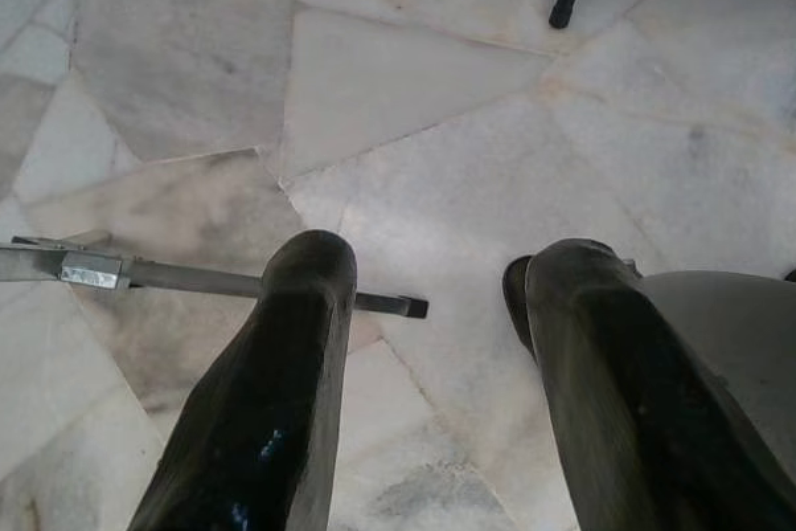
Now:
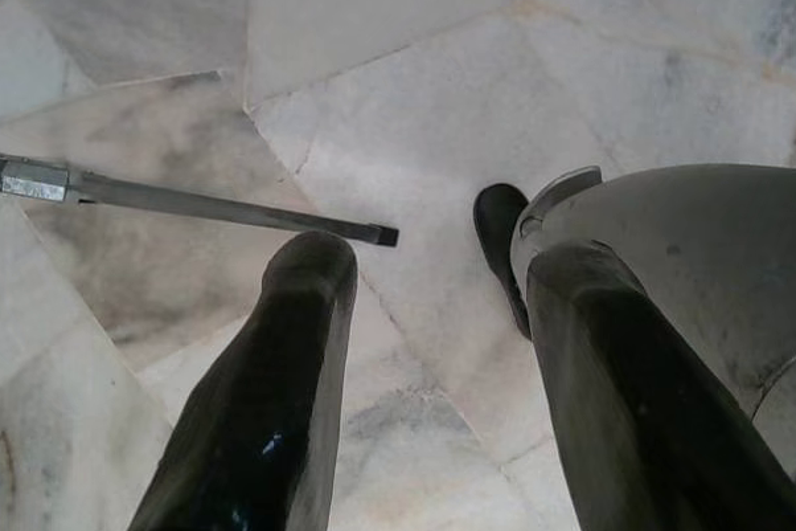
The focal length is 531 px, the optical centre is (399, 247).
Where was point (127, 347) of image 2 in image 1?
[159, 416]
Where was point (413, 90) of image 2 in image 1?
[442, 166]
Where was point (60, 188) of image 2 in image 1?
[113, 276]
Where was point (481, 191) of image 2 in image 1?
[510, 263]
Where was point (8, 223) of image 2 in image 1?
[52, 292]
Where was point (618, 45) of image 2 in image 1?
[641, 121]
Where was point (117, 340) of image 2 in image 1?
[148, 409]
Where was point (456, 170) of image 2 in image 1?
[485, 242]
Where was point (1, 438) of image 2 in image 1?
[31, 508]
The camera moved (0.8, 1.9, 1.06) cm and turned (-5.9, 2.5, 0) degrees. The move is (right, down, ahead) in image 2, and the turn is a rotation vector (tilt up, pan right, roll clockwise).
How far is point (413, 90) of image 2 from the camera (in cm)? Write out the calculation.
In image 1: (442, 166)
Lens distortion: small
With the camera's turn undone = (442, 166) rotated by (5.9, -2.5, 0) degrees = (419, 109)
Disparity in y = 109 − 90 = 19 px
Pixels from centre = 109 − 247 = -138 px
Depth = (focal length × move down − pixels from centre × move ahead) / disparity = (531 × 1.9 − (-138) × 1.06) / 19 = (1008.9 − (-146.28)) / 19 = 1155.18 / 19 = 60.8 cm
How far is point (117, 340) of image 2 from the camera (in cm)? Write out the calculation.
In image 1: (148, 409)
Lens distortion: small
With the camera's turn undone = (148, 409) rotated by (5.9, -2.5, 0) degrees = (126, 354)
Disparity in y = 354 − 340 = 14 px
Pixels from centre = 354 − 247 = 107 px
Depth = (focal length × move down − pixels from centre × move ahead) / disparity = (531 × 1.9 − 107 × 1.06) / 14 = (1008.9 − 113.42) / 14 = 895.48 / 14 = 64.0 cm
